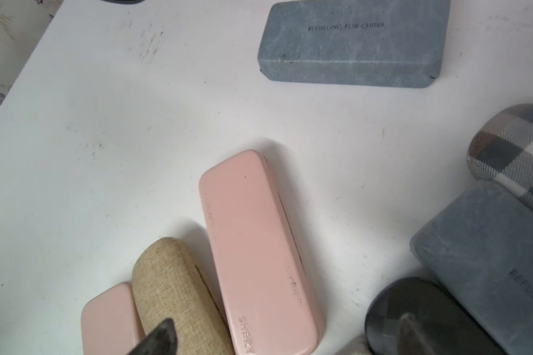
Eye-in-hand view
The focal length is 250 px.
Determine the axial distance between the fingertips and the grey case located at (360, 40).
About 0.179 m.

Find the gripper displacement, left-right and up-down in the camera view, that aligns it with the grey case located at (360, 40).
Right by 0.066 m, then up by 0.098 m.

